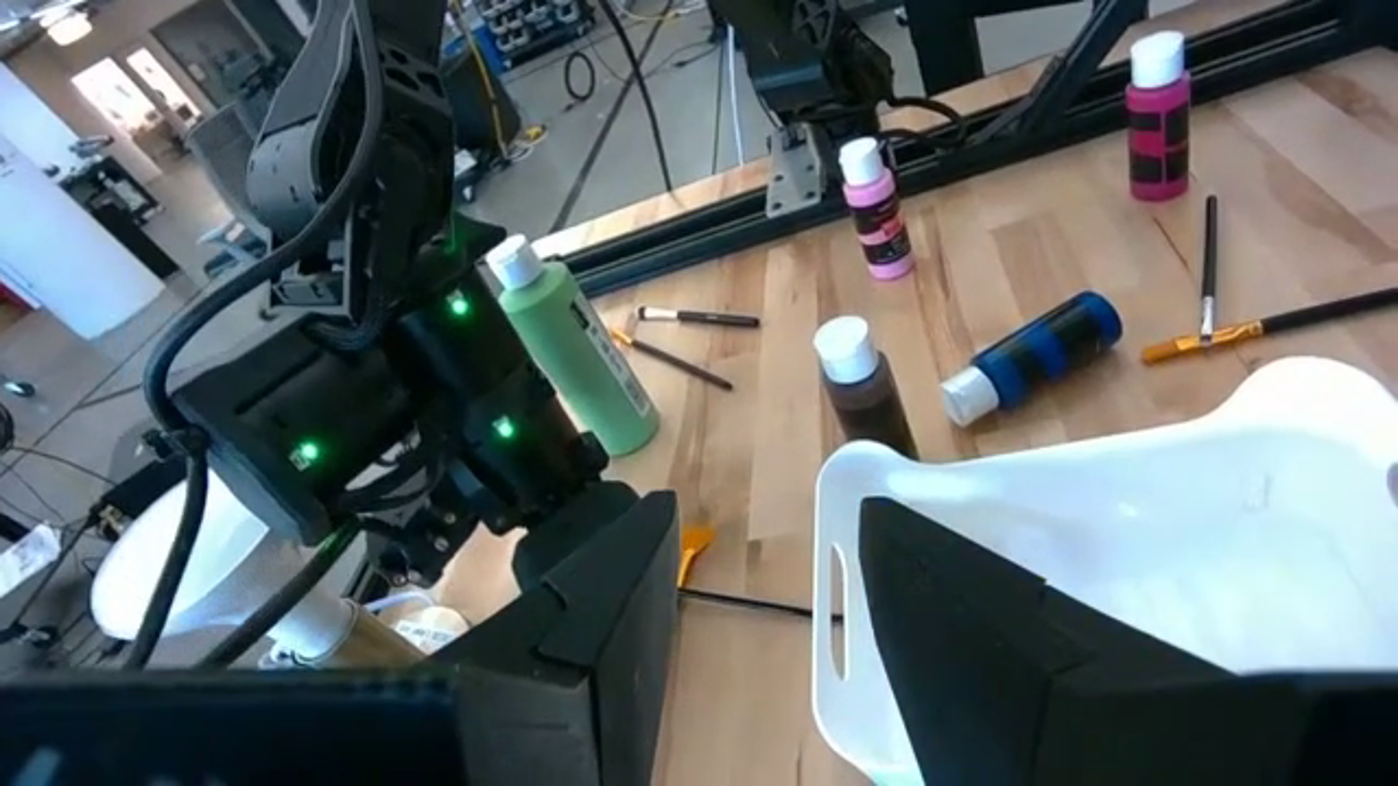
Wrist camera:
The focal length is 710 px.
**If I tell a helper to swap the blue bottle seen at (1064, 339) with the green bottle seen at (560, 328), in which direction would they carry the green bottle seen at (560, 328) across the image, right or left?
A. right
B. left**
A. right

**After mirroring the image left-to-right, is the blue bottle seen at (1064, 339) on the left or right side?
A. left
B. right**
A. left

